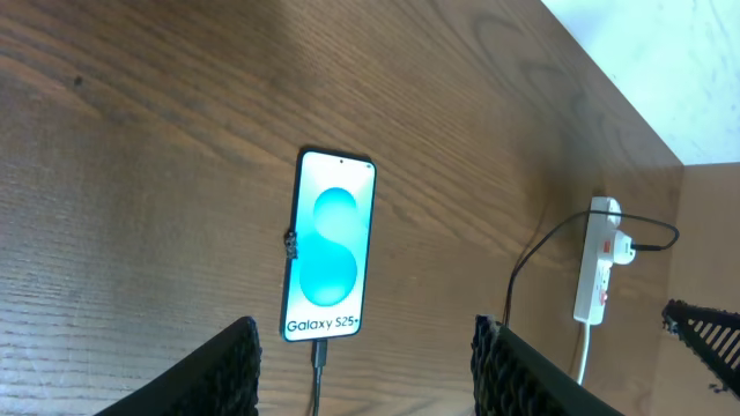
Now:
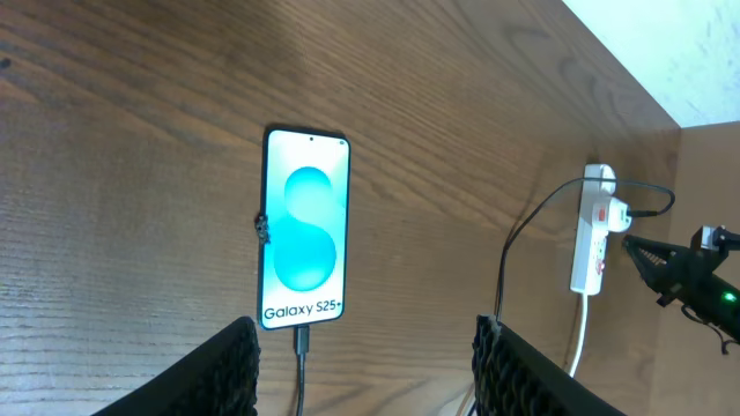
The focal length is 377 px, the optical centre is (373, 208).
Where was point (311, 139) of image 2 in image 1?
[341, 161]
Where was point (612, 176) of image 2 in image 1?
[617, 209]
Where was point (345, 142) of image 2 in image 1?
[371, 166]
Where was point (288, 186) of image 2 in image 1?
[317, 205]
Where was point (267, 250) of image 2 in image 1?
[294, 265]
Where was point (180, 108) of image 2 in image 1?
[225, 127]
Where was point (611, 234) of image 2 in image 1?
[615, 265]
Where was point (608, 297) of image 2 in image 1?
[610, 328]
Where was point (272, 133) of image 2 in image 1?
[306, 154]
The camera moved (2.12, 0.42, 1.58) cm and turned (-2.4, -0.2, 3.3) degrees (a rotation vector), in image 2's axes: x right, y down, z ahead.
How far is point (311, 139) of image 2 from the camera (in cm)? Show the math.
Match in image 1: (341, 161)
Lens distortion: small
Without the rotation = (341, 161) rotated by (2.4, 0.2, -3.3) degrees = (339, 147)
Shift in x = 339 - 311 = 28 px
Pixels from centre = 339 - 373 = -34 px
Depth = (focal length * move right - pixels from centre * move ahead) / shift = (377 * 2.12 - (-34) * 1.58) / 28 = (799.24 - (-53.72)) / 28 = 852.96 / 28 = 30.5 cm
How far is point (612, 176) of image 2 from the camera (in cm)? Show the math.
Match in image 1: (617, 209)
Lens distortion: small
Without the rotation = (617, 209) rotated by (2.4, 0.2, -3.3) degrees = (618, 179)
Shift in x = 618 - 612 = 6 px, too small to triangulate
Depth by eye: about 59.2 cm
